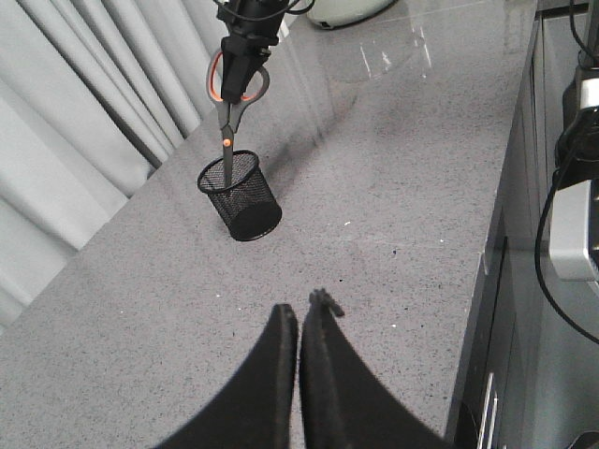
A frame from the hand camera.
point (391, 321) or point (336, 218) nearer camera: Point (391, 321).
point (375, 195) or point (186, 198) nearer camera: Point (375, 195).
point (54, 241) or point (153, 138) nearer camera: Point (54, 241).
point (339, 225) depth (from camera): 59.5 centimeters.
